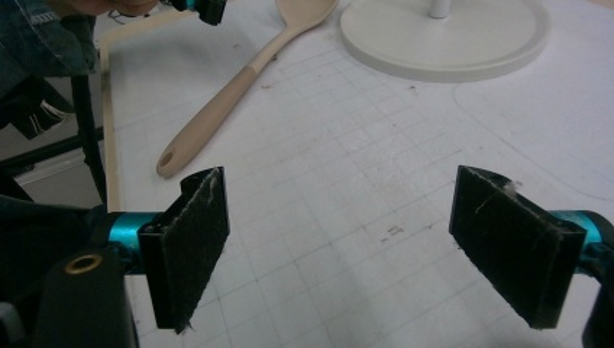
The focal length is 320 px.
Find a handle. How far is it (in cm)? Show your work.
Position in the image: (188, 142)
Edge pixels: (197, 114), (216, 130)
Size in the image = sqrt((216 - 197)^2 + (130 - 114)^2) = 25 px
True size: about 2.1 cm
Distance = focal length * true size / size in the image = 320 * 2.1 / 25 = 26.9 cm
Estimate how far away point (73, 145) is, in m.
1.269
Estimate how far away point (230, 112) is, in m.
0.289
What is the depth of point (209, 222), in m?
0.089
